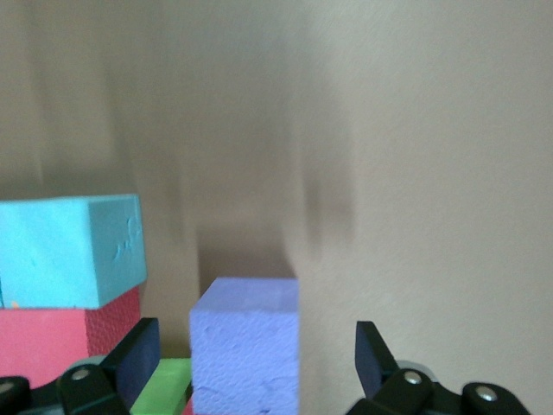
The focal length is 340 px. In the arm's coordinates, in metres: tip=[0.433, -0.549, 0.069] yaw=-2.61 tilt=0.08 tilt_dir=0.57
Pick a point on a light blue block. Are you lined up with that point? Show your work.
Light blue block: pixel (70, 251)
Where the gripper would land: (261, 327)
Error right in the image ≈ -0.104 m
Error up in the image ≈ 0.042 m
Image right, in the arm's axes = (cos(yaw), sin(yaw)) = (cos(-2.61), sin(-2.61)) = (-0.862, -0.507)
Image up, in the arm's axes = (-sin(yaw), cos(yaw)) = (0.507, -0.862)
Move = error right × image right + error up × image up = -0.104 × (-0.862, -0.507) + 0.042 × (0.507, -0.862) = (0.111, 0.017) m
Target = tip + move = (0.433, -0.549) + (0.111, 0.017) = (0.544, -0.532) m
Distance to move = √(0.111² + 0.017²) = 0.112 m
Lined up (within 0.02 m)? 0.112 ≥ 0.02, so no
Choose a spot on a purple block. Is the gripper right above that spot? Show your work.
Purple block: pixel (246, 347)
Where the gripper would land: (261, 327)
Error right in the image ≈ -0.008 m
Error up in the image ≈ -0.012 m
Image right, in the arm's axes = (cos(yaw), sin(yaw)) = (cos(-2.61), sin(-2.61)) = (-0.862, -0.507)
Image up, in the arm's axes = (-sin(yaw), cos(yaw)) = (0.507, -0.862)
Move = error right × image right + error up × image up = -0.008 × (-0.862, -0.507) + (-0.012) × (0.507, -0.862) = (0.001, 0.014) m
Target = tip + move = (0.433, -0.549) + (0.001, 0.014) = (0.434, -0.535) m
Distance to move = √(0.001² + 0.014²) = 0.014 m
Lined up (within 0.02 m)? 0.014 < 0.02, so yes
